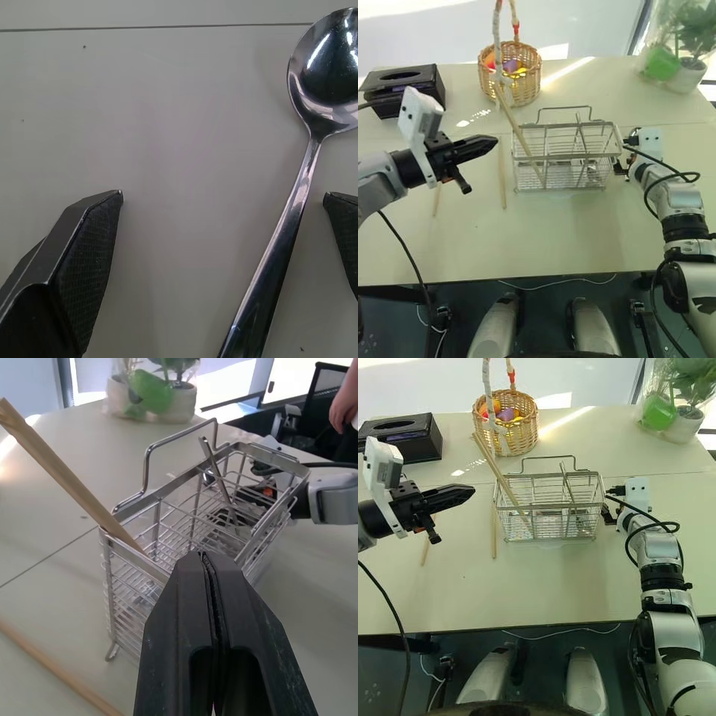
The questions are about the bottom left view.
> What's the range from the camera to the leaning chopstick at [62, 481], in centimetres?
around 15.5 centimetres
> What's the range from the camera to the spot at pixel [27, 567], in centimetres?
around 33.1 centimetres
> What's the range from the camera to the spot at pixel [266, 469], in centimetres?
around 31.7 centimetres
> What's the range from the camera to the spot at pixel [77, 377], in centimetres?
around 91.8 centimetres
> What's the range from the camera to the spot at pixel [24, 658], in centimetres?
around 25.3 centimetres
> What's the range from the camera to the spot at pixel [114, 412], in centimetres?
around 68.9 centimetres
